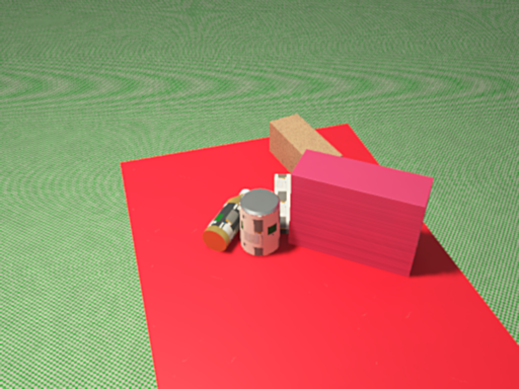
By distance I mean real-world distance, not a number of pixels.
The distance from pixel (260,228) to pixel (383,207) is 22.0 centimeters.
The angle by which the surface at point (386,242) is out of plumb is 0 deg.
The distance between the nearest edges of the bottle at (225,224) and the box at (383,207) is 9.3 centimeters.
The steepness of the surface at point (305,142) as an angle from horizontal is 0 deg.
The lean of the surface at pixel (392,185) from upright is 90 deg.
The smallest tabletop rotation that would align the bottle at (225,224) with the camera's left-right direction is 65 deg.
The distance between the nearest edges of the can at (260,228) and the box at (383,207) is 1.7 centimeters.
